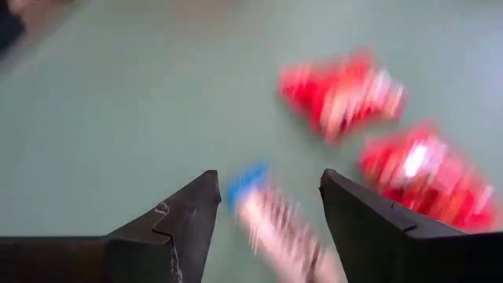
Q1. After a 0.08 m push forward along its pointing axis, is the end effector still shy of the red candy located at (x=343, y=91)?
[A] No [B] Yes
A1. [B] Yes

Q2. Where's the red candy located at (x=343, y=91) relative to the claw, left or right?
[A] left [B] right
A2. [B] right

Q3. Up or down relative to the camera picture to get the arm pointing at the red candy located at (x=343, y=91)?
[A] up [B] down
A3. [A] up

